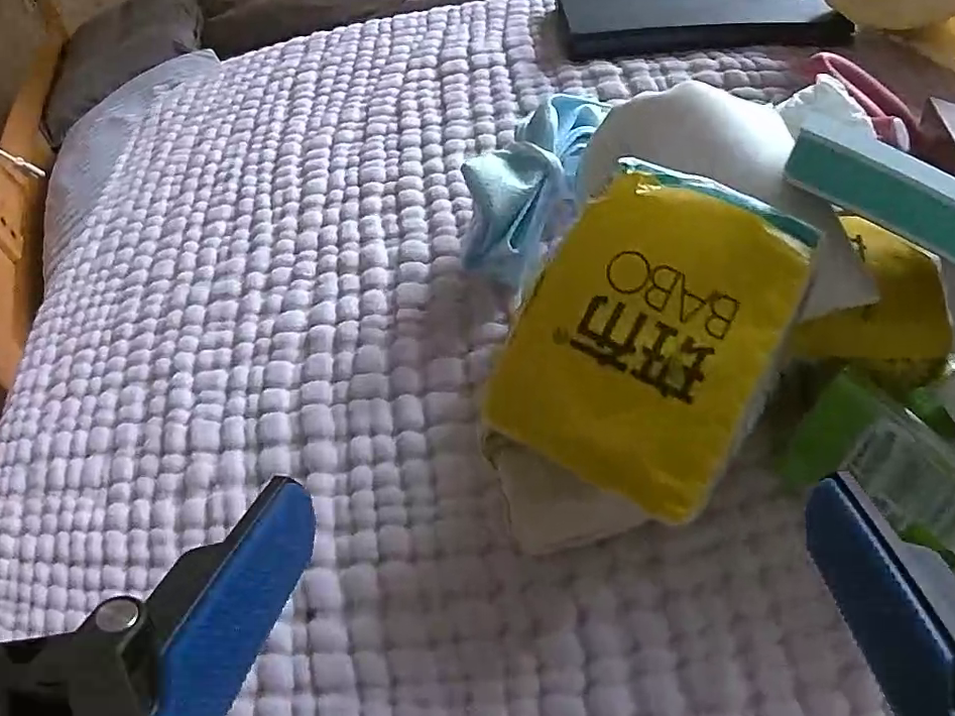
Prompt: Please say whether the yellow tissue pack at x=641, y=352 is narrow enough for gripper fingers that open to 80 mm.
Response: yes

Prompt: Does the blue cloth at x=518, y=189 need to move down or up in the image so that it reaches the yellow tissue pack?
Response: down

Prompt: Which way must the yellow tissue pack move to be centred horizontally in the photo, right or left?
Response: left

